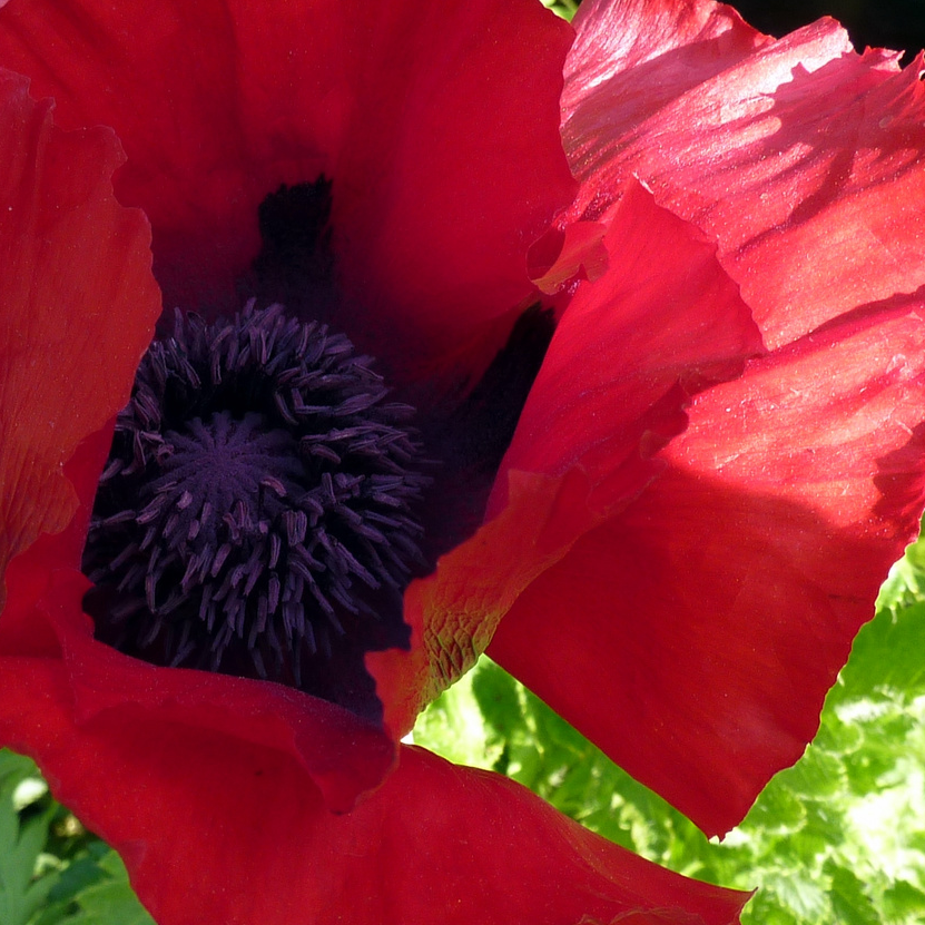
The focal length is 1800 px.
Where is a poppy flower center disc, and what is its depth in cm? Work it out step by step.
Position in the image: (255, 485)
Endpoints: (229, 673), (311, 183)
Span in the image = sqrt((311 - 229)^2 + (673 - 183)^2) = 497 px
True span ≈ 4.8 cm
Distance = focal length * true span / span in the image = 1800 * 4.8 / 497 = 17.4 cm
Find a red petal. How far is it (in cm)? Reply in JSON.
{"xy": [330, 863], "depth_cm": 14.5}
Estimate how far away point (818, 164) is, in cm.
16.5
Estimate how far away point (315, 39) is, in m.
0.167
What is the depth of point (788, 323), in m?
0.160
